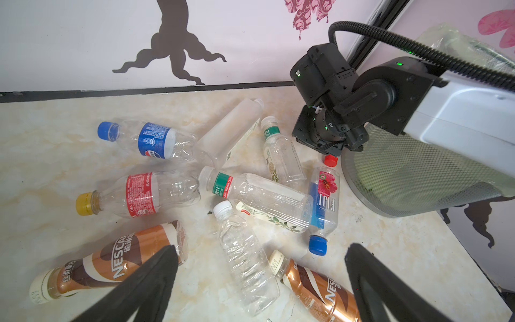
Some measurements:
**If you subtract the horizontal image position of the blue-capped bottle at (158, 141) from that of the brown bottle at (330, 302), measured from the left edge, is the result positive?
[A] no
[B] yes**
[B] yes

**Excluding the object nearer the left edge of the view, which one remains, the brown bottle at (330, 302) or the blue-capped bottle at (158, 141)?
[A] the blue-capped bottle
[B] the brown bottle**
[B] the brown bottle

